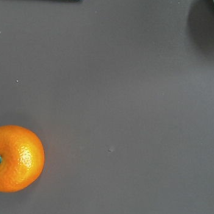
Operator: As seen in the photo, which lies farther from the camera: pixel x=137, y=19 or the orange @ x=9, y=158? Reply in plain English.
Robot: Between pixel x=137, y=19 and the orange @ x=9, y=158, the object deeper in the scene is pixel x=137, y=19.
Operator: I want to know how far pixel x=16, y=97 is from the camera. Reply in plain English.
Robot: The estimated depth of pixel x=16, y=97 from the camera is 34.6 centimetres.
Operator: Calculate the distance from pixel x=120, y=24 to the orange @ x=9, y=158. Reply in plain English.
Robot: The 3D distance between pixel x=120, y=24 and the orange @ x=9, y=158 comes to 20.2 centimetres.
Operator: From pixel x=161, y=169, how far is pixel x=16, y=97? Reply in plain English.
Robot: The segment joining pixel x=161, y=169 and pixel x=16, y=97 has a length of 19.4 centimetres.
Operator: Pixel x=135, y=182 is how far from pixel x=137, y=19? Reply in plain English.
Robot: Pixel x=137, y=19 and pixel x=135, y=182 sit about 19.6 centimetres from each other.
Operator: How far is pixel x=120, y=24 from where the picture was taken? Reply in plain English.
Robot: Relative to the camera, pixel x=120, y=24 sits at a depth of 34.9 centimetres.
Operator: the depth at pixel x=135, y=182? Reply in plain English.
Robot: From the look of it, pixel x=135, y=182 is 32.0 centimetres from the camera.
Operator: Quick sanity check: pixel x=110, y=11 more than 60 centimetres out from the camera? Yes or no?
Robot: No
